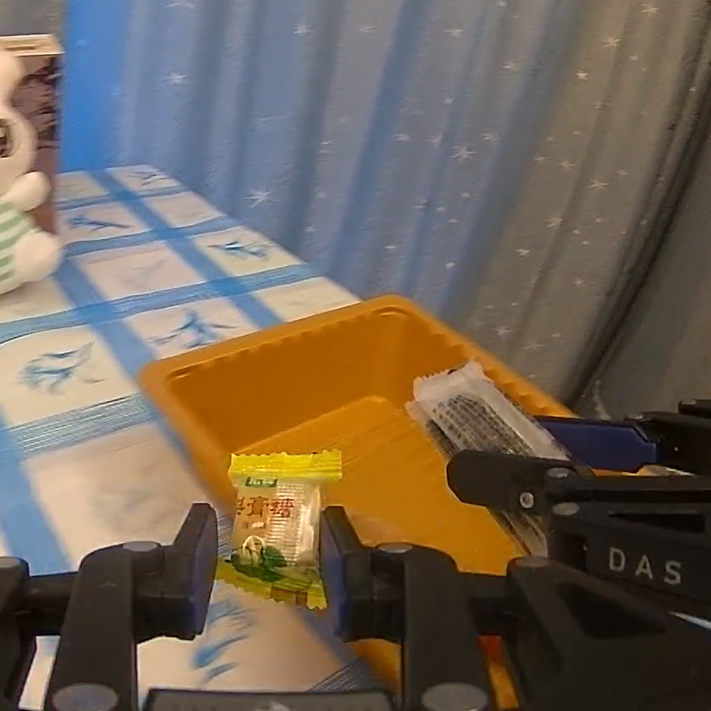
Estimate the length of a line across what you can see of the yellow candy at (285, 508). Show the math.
True span ≈ 3.9 cm
Edges: (285, 452), (285, 600)
Span in the image = 600 - 452 = 148 px
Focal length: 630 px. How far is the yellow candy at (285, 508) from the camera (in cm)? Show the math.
Depth = focal length · true span / span in the image = 630 · 3.9 / 148 = 16.6 cm
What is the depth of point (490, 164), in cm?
97.6
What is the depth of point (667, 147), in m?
1.00
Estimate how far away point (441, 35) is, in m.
0.81
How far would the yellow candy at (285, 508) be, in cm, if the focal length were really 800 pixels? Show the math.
Depth = focal length · true span / span in the image = 800 · 3.9 / 148 = 21.1 cm
